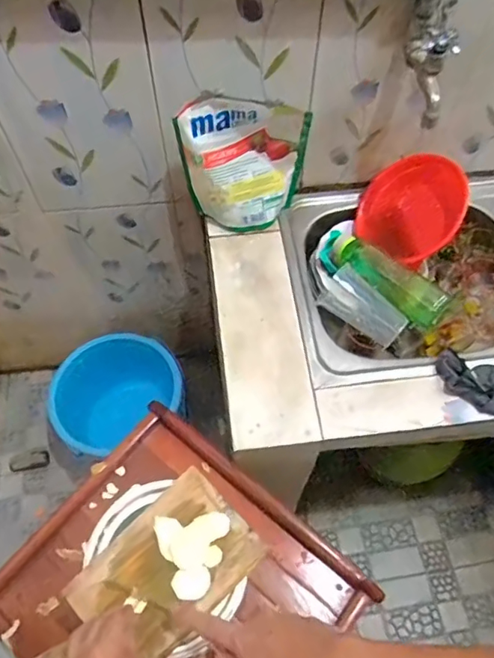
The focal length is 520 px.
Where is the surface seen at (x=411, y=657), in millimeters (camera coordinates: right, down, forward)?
(114, 228, 359)

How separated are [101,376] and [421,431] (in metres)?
0.781

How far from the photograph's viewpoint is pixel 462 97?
2.794ft

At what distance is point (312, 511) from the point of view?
1.342 metres

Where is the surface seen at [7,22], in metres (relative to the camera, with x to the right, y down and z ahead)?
(-0.314, -0.403, 0.679)

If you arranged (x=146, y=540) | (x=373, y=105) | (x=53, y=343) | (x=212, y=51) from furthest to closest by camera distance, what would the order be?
(x=53, y=343) > (x=373, y=105) > (x=212, y=51) > (x=146, y=540)

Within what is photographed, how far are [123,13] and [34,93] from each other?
0.188 meters

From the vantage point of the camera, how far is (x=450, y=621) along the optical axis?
1.250 metres

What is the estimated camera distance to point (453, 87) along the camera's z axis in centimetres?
83.1

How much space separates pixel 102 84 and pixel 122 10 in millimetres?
117

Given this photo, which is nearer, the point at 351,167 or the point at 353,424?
the point at 353,424

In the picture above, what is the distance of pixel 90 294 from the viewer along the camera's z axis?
122.4 cm

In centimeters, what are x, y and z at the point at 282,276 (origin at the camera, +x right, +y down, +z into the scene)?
(6.1, -9.1, 89.3)

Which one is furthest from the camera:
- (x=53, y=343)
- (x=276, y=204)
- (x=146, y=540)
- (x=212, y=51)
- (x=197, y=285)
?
(x=53, y=343)

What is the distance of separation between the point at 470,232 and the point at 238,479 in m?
0.615

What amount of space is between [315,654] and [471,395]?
51.0 centimetres

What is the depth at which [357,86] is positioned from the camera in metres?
0.818

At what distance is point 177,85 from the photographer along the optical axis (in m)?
0.783

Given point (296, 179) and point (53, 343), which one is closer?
point (296, 179)

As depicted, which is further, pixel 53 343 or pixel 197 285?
pixel 53 343

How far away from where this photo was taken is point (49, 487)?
1422 millimetres

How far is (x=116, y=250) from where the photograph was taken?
109.4 cm

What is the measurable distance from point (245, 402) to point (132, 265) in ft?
1.696
